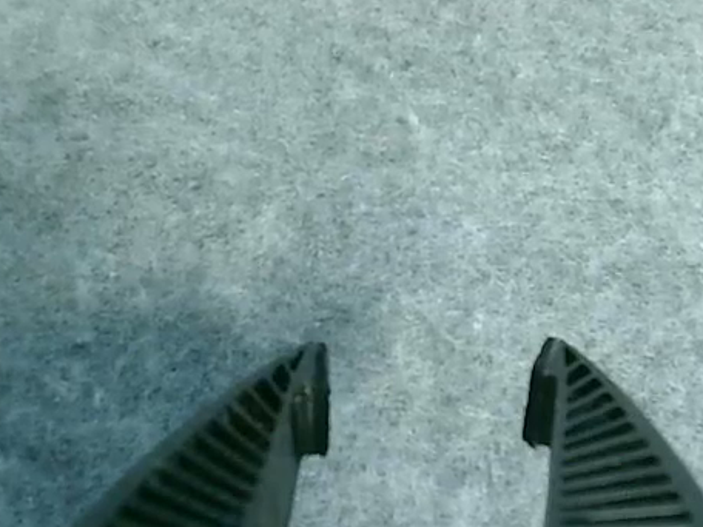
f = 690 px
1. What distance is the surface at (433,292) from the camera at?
Approximately 7.4 inches.
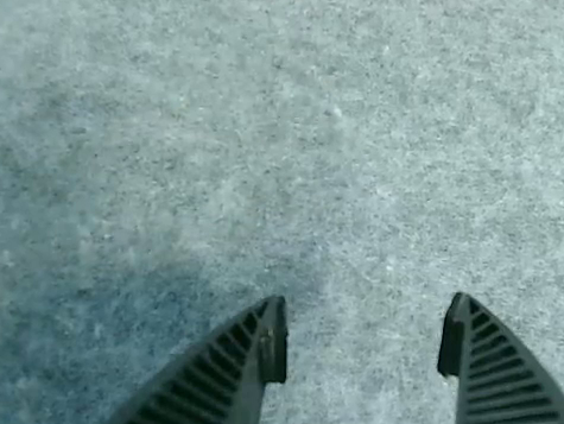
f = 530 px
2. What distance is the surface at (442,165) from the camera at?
Approximately 8.0 inches.
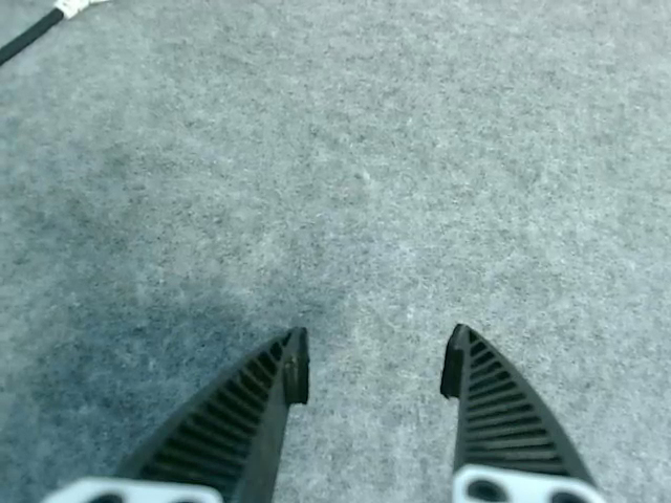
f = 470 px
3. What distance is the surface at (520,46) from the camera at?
Approximately 10.7 inches.
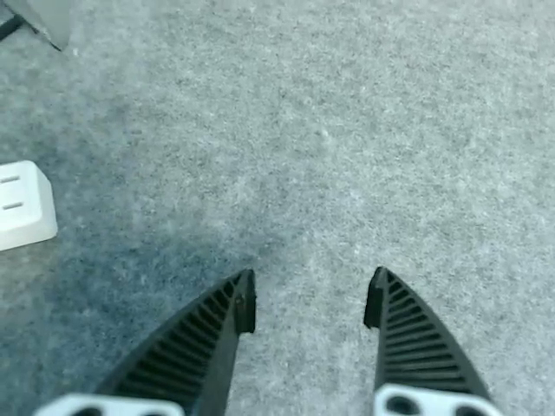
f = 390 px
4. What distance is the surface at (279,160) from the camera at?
Approximately 7.8 inches.
